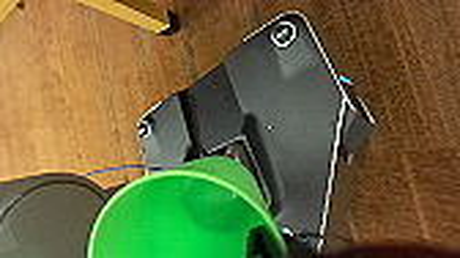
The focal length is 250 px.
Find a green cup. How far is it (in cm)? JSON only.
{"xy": [190, 212], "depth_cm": 18.0}
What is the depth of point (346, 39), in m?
0.744
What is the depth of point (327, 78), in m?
0.508
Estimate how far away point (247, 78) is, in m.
0.616
